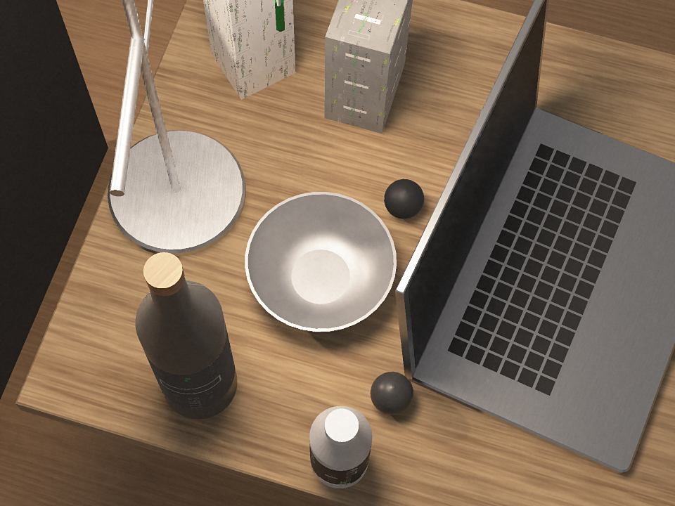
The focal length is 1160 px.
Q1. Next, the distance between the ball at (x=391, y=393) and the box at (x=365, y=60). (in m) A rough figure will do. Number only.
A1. 0.33

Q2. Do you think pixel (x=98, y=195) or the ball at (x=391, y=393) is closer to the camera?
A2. ball at (x=391, y=393)

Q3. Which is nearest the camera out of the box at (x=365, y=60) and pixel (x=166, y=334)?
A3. pixel (x=166, y=334)

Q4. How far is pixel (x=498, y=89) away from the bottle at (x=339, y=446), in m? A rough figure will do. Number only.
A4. 0.35

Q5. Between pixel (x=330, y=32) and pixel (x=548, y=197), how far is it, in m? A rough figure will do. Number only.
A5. 0.30

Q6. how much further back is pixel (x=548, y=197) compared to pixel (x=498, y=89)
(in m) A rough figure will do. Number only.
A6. 0.19

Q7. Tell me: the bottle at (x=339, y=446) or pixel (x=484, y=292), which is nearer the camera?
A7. bottle at (x=339, y=446)

